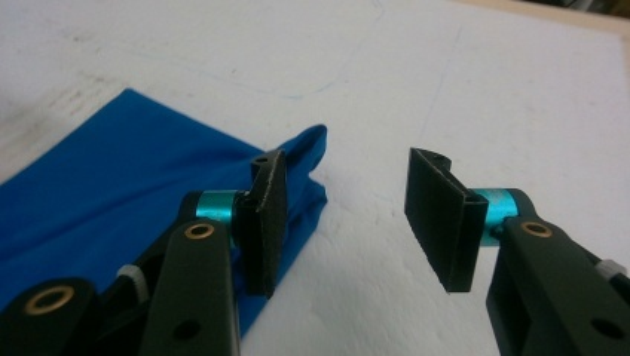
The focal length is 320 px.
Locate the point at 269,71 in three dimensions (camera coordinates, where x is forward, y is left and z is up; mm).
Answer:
(247, 34, 81)

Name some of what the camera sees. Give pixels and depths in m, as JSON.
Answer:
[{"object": "cloth", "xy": [112, 184], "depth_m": 0.180}]

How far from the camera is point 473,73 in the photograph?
0.243 meters

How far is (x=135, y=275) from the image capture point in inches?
2.65

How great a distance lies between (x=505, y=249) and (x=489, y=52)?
0.806ft

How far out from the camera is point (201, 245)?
0.067 metres

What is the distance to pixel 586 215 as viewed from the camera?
0.167m

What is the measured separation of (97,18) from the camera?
1.002 ft

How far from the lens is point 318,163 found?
0.189 meters

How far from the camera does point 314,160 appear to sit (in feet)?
0.602

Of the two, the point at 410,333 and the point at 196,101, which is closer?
the point at 410,333

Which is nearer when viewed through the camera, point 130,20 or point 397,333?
point 397,333

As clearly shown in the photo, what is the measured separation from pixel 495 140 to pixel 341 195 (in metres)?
0.107

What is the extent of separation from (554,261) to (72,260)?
188 millimetres

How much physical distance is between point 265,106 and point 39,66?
194mm

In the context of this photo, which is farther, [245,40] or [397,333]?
[245,40]

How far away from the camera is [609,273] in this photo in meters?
0.062

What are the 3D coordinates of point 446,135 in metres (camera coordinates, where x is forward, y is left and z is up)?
(0.204, -0.083, 0.027)
